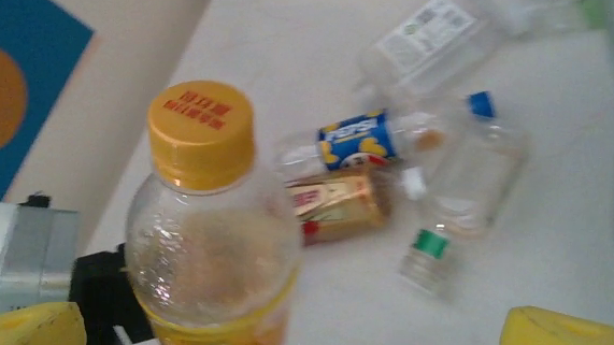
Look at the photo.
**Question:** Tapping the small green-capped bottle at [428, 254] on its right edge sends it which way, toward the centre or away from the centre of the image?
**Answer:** toward the centre

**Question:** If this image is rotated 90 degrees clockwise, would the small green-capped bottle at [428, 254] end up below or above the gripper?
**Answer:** below

